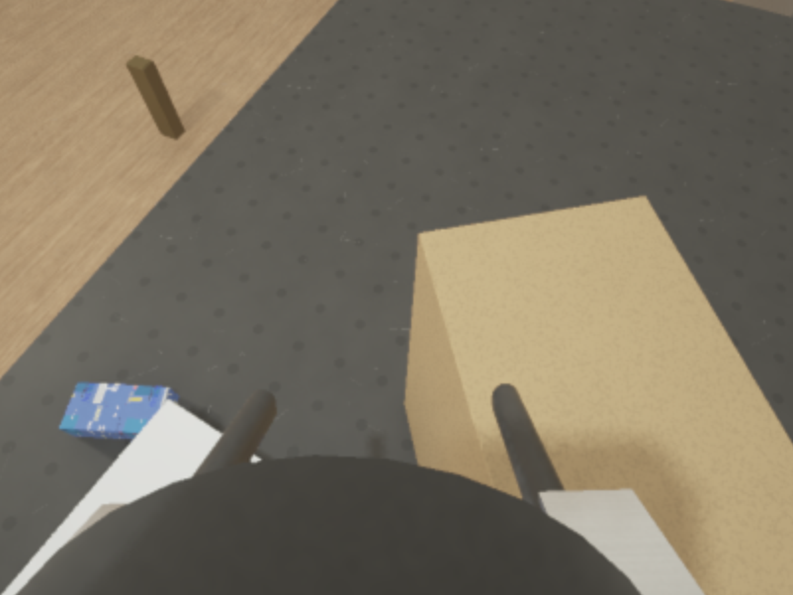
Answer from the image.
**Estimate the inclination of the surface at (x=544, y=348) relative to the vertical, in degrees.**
90

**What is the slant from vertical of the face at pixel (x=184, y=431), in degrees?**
90

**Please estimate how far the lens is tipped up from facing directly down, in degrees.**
28

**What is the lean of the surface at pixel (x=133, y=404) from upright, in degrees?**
90

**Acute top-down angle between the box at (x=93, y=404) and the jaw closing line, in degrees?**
4

